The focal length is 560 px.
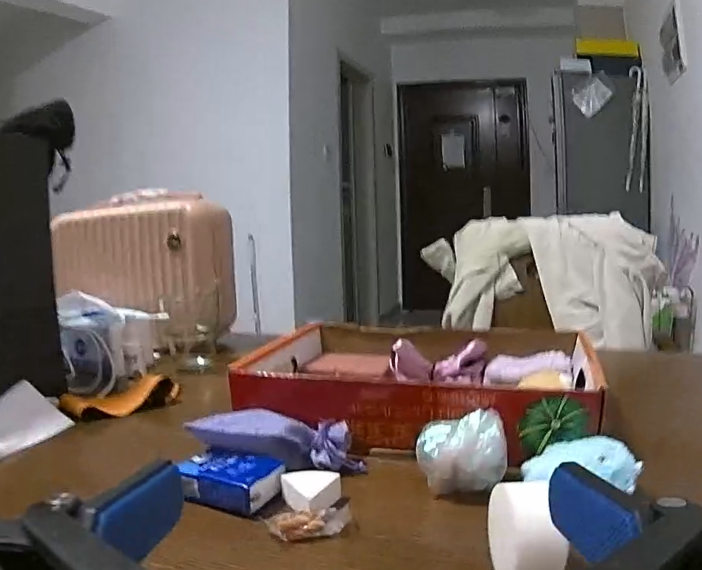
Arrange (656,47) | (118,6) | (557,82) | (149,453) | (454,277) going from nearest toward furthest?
1. (149,453)
2. (454,277)
3. (656,47)
4. (557,82)
5. (118,6)

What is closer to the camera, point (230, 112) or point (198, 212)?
point (198, 212)

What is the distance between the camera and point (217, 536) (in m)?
0.35

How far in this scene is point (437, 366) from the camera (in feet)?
2.00

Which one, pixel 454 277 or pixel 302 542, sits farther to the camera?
pixel 454 277

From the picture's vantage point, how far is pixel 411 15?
4.56 metres

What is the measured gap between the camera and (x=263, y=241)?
3184 millimetres

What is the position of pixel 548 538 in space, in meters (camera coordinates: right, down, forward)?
(0.098, 0.125, 0.248)

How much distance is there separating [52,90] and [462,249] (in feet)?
11.59

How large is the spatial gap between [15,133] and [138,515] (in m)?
0.62

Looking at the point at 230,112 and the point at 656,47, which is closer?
the point at 656,47

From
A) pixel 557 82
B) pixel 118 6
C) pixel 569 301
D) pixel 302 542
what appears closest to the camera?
pixel 302 542

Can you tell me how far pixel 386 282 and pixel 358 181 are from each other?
3.307 ft

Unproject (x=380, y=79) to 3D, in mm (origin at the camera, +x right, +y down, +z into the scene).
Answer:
(247, -1782, 4646)

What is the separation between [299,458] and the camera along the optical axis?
1.371ft

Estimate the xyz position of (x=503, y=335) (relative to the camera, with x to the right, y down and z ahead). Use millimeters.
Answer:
(177, 57, 637)

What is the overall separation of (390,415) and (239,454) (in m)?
0.13

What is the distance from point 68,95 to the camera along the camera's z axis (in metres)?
3.50

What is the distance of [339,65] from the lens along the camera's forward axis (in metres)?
3.77

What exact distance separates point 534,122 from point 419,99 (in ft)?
3.49

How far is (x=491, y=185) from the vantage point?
485.4 cm

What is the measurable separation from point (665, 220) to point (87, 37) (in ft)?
12.53

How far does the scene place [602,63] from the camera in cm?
291.9
